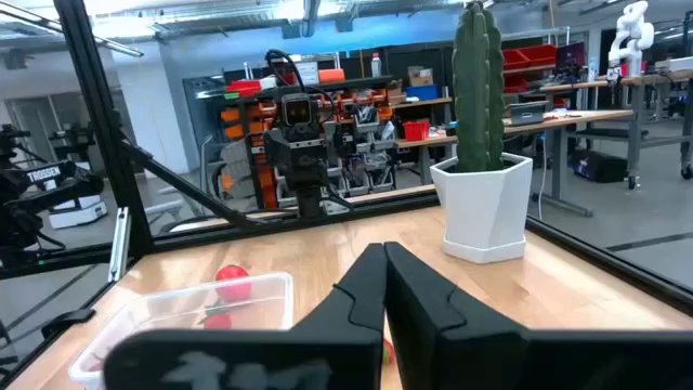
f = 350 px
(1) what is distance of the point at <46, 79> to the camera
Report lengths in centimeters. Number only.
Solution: 415.1
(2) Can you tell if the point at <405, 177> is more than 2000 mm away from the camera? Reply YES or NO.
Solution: YES
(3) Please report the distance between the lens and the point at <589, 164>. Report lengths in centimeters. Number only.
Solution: 337.2
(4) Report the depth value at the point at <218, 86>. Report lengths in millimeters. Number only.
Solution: 4788
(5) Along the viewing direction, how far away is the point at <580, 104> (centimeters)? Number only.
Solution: 350.5
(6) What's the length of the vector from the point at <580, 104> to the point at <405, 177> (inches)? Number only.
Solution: 75.4
